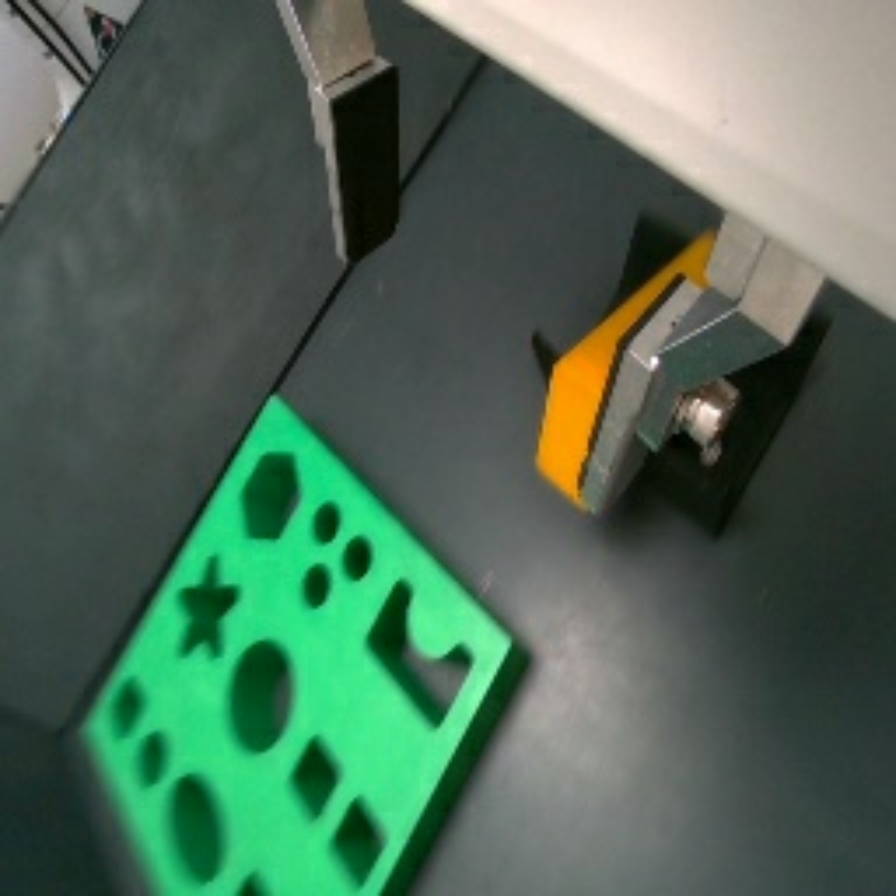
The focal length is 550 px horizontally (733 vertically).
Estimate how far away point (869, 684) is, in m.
0.278
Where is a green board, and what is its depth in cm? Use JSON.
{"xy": [302, 701], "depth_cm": 33.9}
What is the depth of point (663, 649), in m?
0.317
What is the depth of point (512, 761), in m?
0.332
